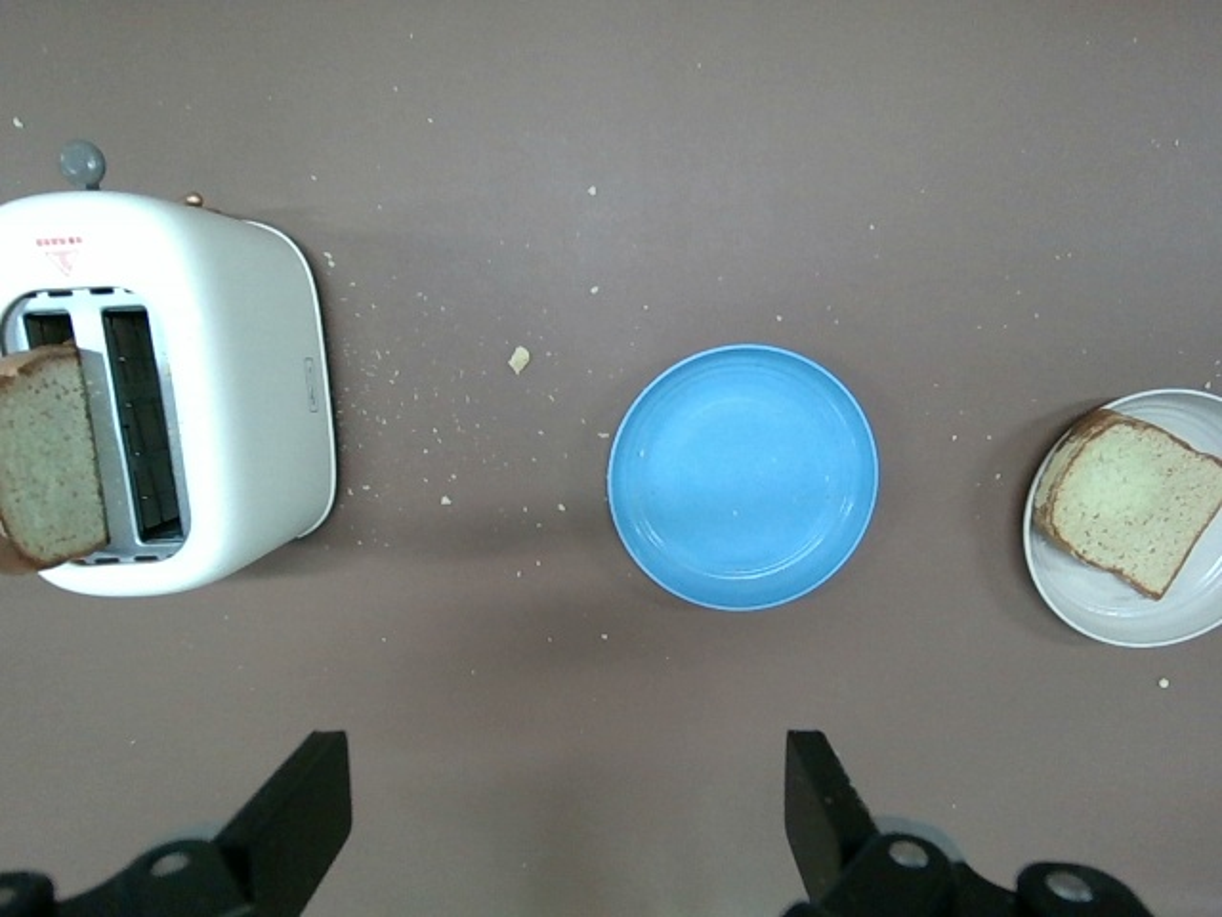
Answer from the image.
Is the toaster or is the blue plate the farther one from the camera?
Answer:
the blue plate
Edge to edge, how wide is the blue plate?
Answer:
0.199 m
